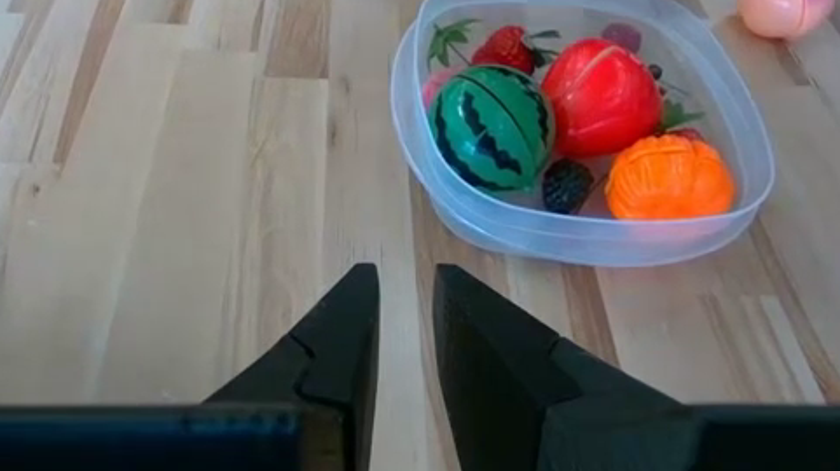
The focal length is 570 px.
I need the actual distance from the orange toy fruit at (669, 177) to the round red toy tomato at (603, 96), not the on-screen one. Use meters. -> Approximately 0.045 meters
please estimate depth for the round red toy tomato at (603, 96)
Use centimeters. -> Approximately 25.4 centimeters
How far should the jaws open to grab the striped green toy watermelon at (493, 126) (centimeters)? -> Approximately 5.1 centimeters
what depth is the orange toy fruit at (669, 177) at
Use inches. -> Approximately 9.4 inches
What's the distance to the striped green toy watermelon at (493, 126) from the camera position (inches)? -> Approximately 9.2 inches
